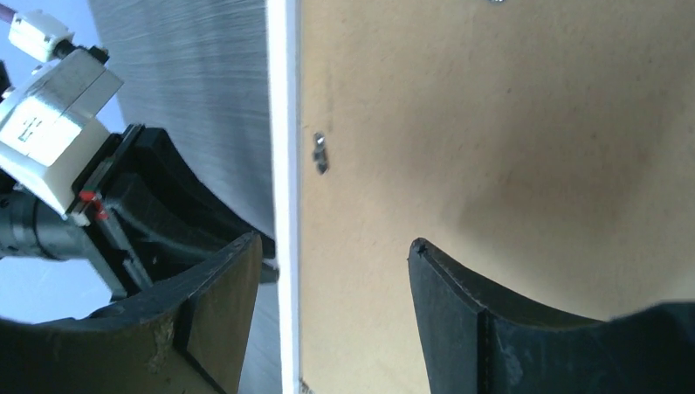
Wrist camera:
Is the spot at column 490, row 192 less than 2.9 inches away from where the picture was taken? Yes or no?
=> No
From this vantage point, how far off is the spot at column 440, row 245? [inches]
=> 7.0 inches
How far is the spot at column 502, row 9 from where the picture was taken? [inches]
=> 5.0 inches
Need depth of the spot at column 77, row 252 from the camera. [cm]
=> 21.7 centimeters
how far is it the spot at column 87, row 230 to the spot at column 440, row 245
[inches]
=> 7.2 inches
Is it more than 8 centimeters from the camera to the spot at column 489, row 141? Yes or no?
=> Yes
